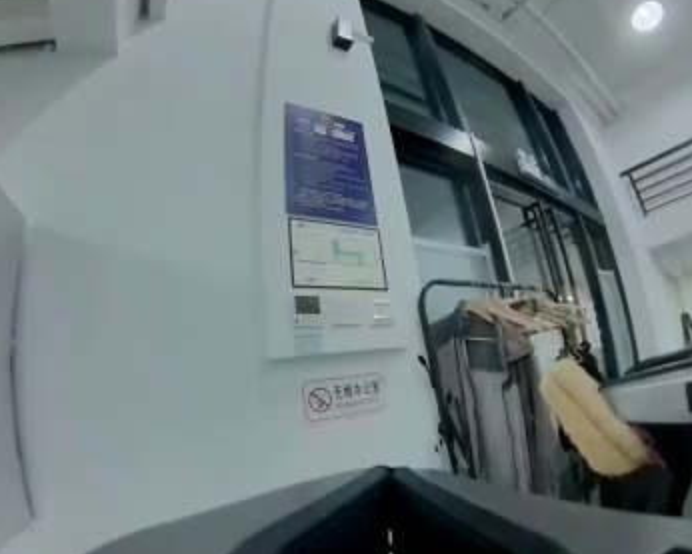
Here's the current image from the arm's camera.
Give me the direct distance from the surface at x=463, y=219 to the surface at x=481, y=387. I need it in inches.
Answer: 50.6 in
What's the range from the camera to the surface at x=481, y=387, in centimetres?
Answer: 96.8 cm
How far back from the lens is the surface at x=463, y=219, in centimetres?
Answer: 193.6 cm
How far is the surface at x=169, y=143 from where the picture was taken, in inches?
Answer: 32.5 in
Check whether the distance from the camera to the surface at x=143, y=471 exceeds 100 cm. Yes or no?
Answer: No
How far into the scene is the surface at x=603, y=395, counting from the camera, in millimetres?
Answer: 150 mm
